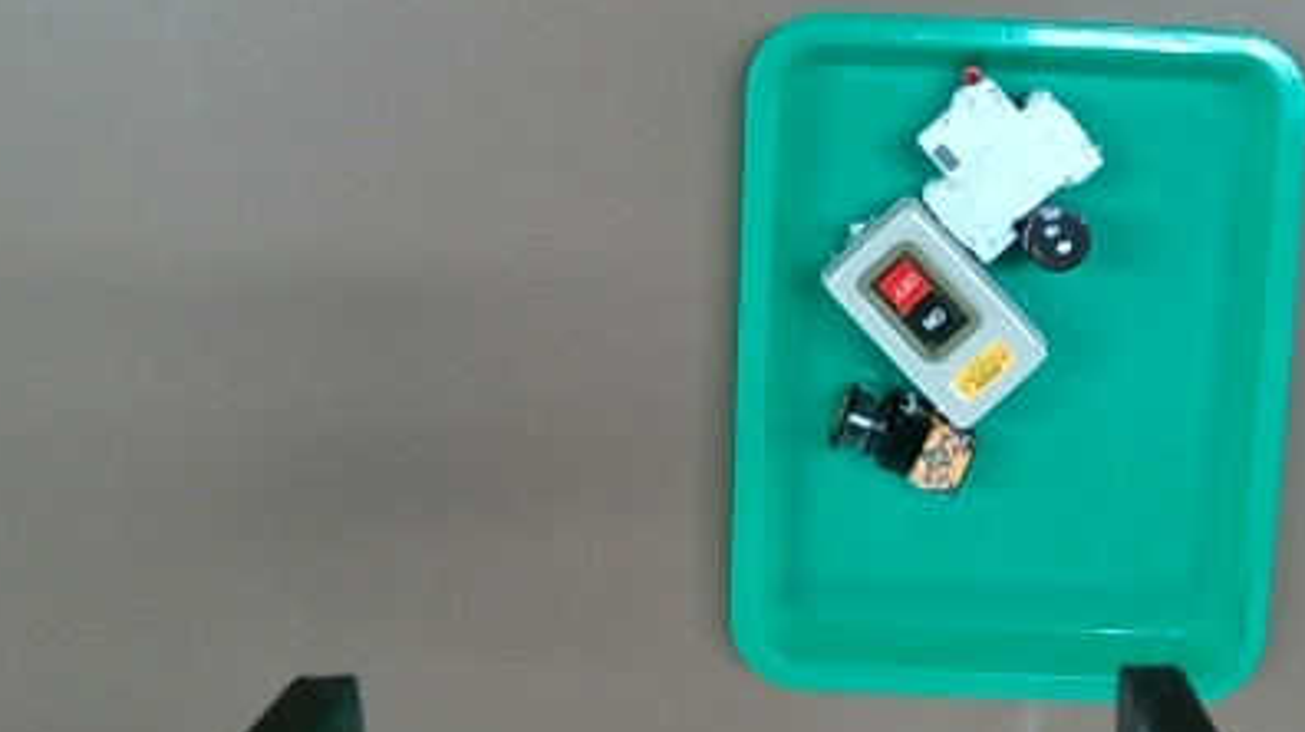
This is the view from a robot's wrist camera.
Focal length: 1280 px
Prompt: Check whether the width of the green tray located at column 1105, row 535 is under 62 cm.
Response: yes

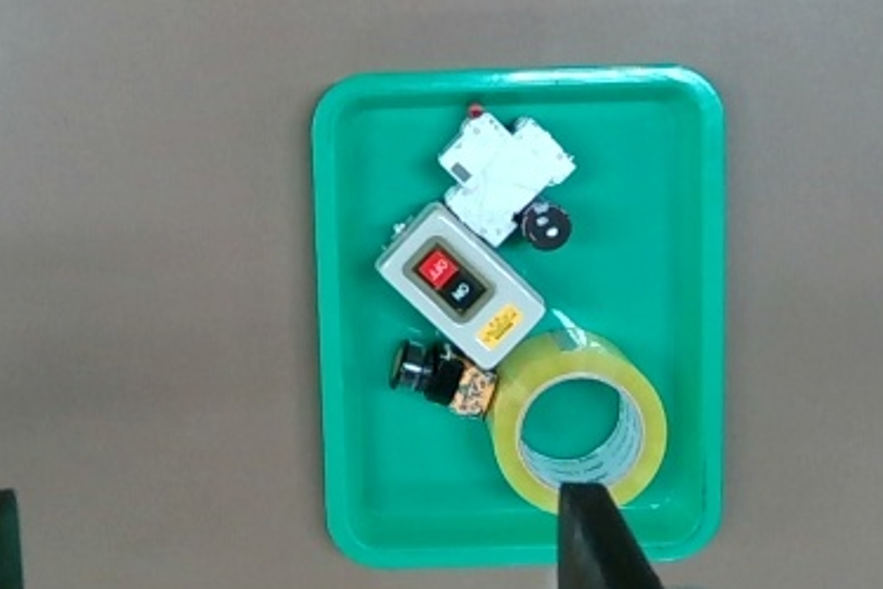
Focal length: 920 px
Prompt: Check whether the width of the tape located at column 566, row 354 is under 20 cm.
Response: yes

